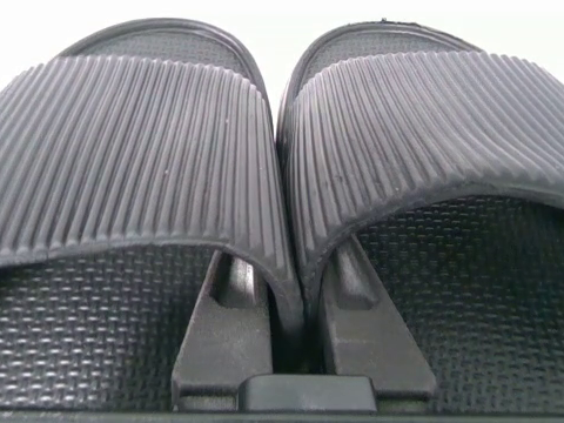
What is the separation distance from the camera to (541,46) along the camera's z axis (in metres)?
0.338

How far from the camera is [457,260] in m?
0.115

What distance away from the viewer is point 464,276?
11.2 cm

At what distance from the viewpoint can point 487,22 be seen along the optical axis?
1.081 ft

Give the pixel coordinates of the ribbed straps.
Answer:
[115, 153]

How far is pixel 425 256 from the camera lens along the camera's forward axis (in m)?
0.111

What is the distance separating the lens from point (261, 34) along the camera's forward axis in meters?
0.320

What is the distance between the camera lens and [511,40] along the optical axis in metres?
0.335

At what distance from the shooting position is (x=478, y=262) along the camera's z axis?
115mm
